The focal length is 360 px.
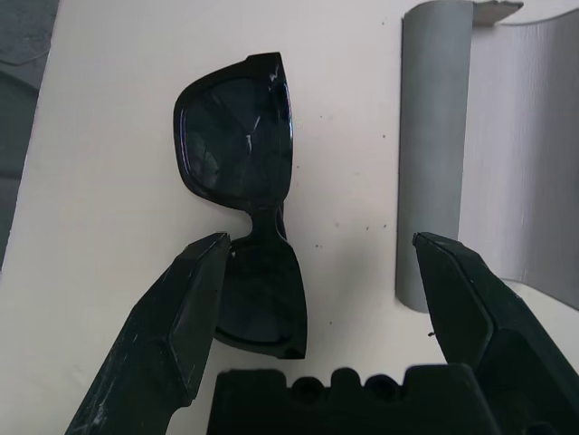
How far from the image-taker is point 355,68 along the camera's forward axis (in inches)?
6.74

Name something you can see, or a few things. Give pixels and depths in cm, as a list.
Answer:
- black sunglasses (238,136): 15.4 cm

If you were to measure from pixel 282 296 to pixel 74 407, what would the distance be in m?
0.113

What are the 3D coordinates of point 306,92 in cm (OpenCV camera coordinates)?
(1.0, -5.8, 16.7)

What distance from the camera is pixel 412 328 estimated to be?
0.214m

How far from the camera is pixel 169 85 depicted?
0.151 meters

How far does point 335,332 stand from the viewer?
0.654ft

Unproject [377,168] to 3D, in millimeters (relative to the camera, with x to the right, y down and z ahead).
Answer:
(48, -25, 185)

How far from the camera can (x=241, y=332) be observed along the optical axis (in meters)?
0.178

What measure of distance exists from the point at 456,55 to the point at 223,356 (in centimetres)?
18.2

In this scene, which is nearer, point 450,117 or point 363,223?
point 450,117

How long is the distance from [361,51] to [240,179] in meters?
0.086

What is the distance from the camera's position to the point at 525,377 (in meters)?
0.072

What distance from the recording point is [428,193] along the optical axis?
0.549 ft

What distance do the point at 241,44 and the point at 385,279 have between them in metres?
0.141

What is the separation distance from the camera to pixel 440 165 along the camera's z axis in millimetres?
165

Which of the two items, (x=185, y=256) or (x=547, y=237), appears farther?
(x=547, y=237)

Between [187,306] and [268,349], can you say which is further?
[268,349]
